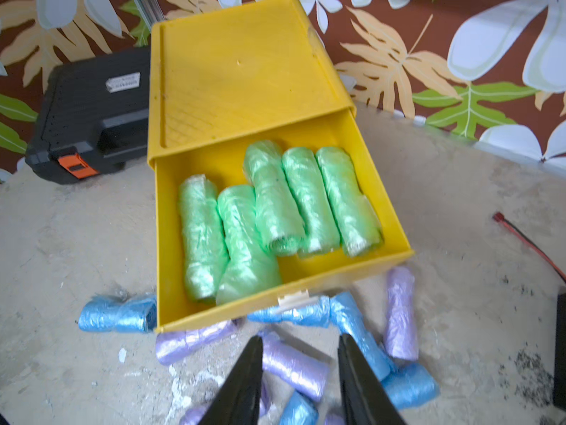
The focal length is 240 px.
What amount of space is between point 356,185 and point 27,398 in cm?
50.7

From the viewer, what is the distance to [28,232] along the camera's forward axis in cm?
46.9

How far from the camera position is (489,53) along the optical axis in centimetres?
35.6

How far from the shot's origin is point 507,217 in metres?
0.37

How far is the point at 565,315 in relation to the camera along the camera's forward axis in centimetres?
29.7

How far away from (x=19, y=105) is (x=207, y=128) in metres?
0.61

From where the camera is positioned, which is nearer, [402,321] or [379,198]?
[379,198]

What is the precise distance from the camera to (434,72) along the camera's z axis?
41.8 cm

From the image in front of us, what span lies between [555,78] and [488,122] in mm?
104

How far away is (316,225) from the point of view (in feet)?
0.68

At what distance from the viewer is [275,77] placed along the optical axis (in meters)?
0.24

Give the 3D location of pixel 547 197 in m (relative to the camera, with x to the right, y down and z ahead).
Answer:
(0.458, -0.025, 0.380)

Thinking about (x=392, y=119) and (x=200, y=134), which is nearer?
(x=200, y=134)

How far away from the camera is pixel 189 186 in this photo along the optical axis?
0.23 meters

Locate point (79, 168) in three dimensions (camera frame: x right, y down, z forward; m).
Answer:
(-0.370, -0.076, 0.463)

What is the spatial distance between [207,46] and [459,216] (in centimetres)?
43.7

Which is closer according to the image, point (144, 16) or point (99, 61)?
point (99, 61)
